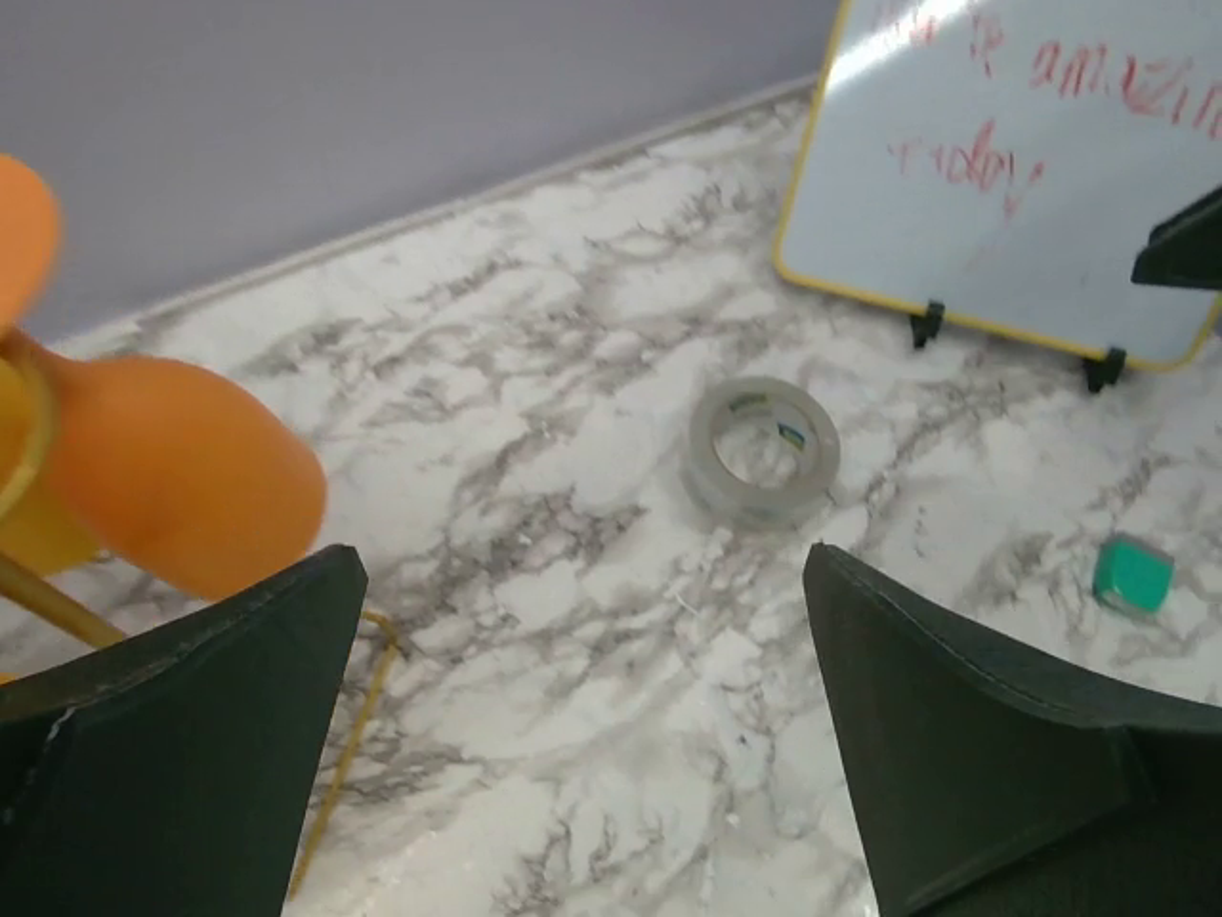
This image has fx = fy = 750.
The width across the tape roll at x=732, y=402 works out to 109 mm.
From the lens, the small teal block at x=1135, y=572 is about 535 mm away.
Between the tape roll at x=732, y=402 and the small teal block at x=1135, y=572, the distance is 315 mm.
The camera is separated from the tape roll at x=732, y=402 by 550 mm.
